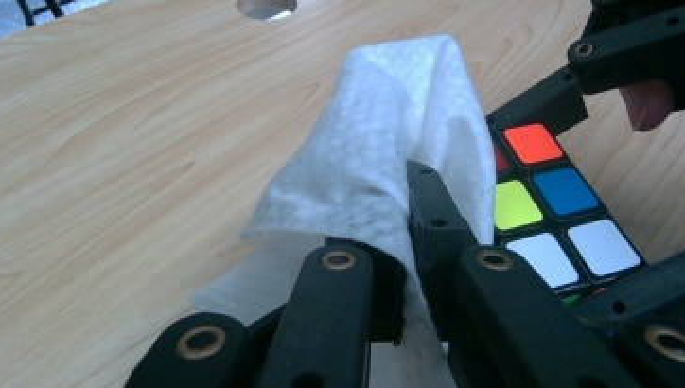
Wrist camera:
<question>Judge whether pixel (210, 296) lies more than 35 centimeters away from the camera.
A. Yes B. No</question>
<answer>B.</answer>
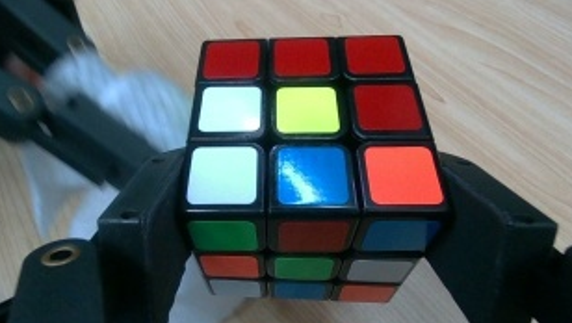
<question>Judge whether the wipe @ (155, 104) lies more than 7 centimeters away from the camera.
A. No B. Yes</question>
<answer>B.</answer>
